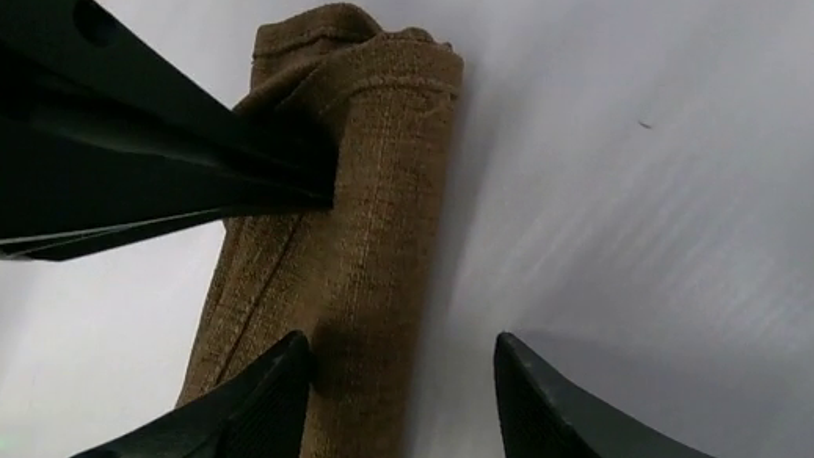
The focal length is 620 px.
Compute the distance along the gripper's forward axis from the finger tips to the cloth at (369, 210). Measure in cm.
Around 2.3 cm to go.
